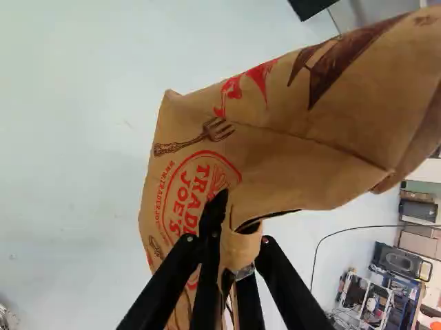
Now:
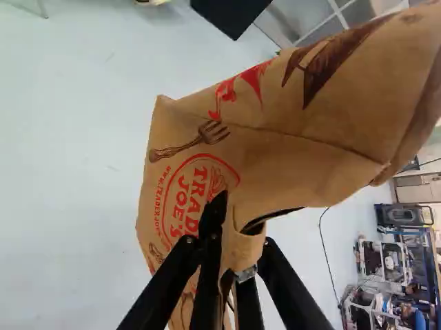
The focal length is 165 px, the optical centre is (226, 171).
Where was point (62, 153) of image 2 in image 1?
[76, 90]
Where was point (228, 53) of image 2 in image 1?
[289, 33]
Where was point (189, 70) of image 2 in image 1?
[242, 39]
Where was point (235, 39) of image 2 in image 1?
[303, 20]
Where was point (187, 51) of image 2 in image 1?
[246, 16]
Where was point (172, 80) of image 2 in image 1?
[220, 45]
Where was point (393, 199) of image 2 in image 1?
[394, 242]
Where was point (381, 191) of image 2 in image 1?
[386, 231]
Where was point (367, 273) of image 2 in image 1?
[344, 306]
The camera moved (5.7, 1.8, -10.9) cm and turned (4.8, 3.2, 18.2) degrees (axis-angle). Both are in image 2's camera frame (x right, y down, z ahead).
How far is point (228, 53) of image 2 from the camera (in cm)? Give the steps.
In image 1: (289, 33)
Lens distortion: small
Without the rotation = (289, 33) rotated by (-4.8, -3.2, -18.2) degrees = (235, 46)
Shift in x = 235 - 228 = 7 px, too small to triangulate
Depth ≈ 140.3 cm
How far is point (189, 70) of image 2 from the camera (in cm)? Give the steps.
In image 1: (242, 39)
Lens distortion: small
Without the rotation = (242, 39) rotated by (-4.8, -3.2, -18.2) degrees = (195, 63)
Shift in y = 63 - 70 = -7 px, too small to triangulate
Depth ≈ 111.3 cm
